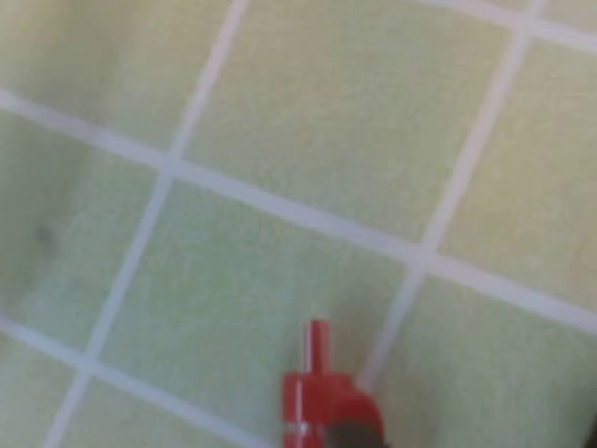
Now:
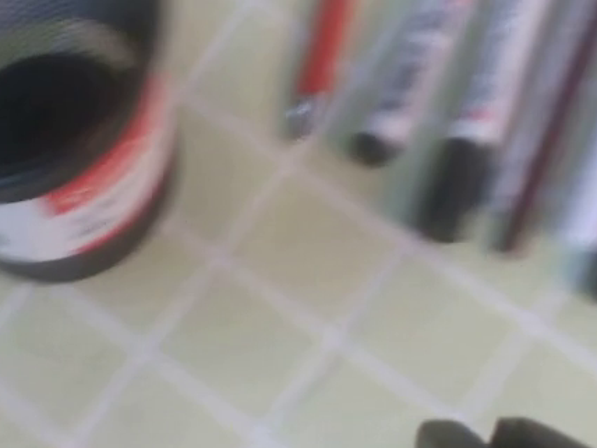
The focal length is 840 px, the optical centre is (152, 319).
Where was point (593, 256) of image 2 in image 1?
out of view
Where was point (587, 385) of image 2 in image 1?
out of view
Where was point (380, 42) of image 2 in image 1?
out of view
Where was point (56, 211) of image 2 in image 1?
out of view
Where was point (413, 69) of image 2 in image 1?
out of view
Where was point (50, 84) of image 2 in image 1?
out of view
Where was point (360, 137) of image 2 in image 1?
out of view
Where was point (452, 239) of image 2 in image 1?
out of view
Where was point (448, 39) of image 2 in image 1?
out of view
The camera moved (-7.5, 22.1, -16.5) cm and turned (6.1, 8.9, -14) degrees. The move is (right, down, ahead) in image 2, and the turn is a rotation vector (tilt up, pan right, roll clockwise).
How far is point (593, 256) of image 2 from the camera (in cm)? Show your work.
Same point in image 1: out of view, so can't triangulate
Depth by eye ~ 26.3 cm
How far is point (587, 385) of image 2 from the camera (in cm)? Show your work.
Same point in image 1: out of view, so can't triangulate
Depth by eye ~ 26.3 cm
